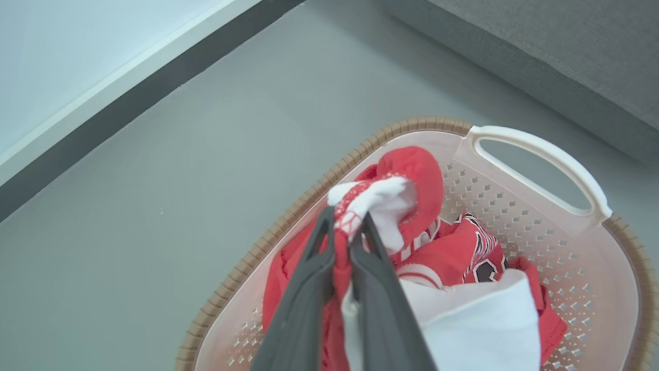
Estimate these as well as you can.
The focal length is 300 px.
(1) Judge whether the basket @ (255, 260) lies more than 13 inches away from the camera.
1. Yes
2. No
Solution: 2
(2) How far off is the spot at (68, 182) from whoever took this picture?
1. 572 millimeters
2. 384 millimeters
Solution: 2
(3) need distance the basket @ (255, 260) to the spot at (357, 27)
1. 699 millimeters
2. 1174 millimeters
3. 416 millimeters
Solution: 3
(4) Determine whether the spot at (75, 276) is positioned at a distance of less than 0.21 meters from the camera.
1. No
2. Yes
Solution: 1
